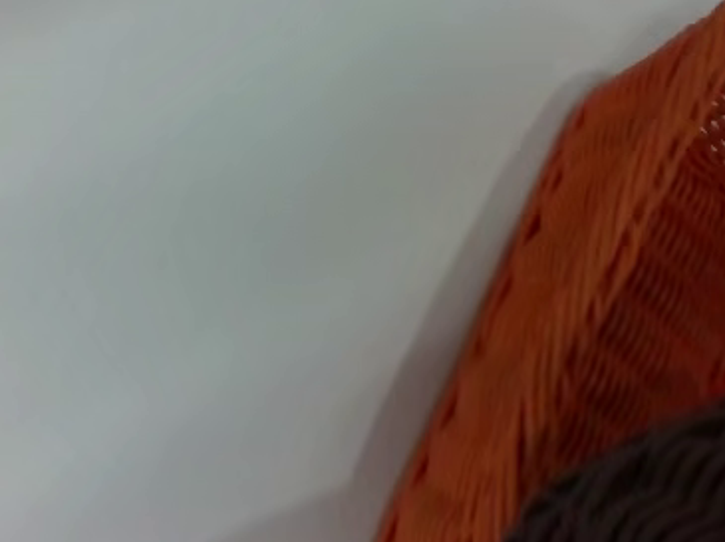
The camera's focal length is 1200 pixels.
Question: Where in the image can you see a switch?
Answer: no switch visible

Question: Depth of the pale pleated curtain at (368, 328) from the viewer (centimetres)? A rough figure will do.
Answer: no pale pleated curtain visible

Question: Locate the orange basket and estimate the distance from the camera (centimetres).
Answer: (692, 286), 49 centimeters

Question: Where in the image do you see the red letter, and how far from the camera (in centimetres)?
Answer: not visible

